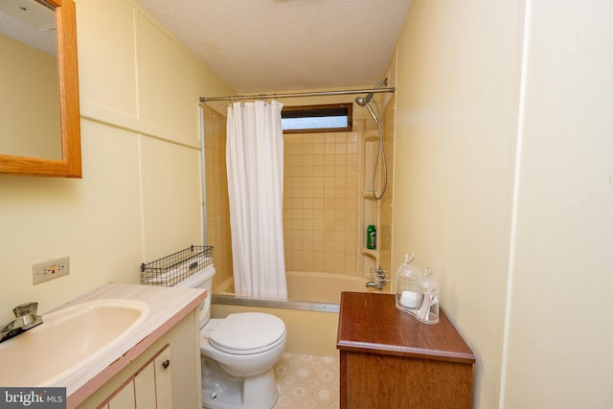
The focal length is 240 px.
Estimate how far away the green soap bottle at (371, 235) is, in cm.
256.1
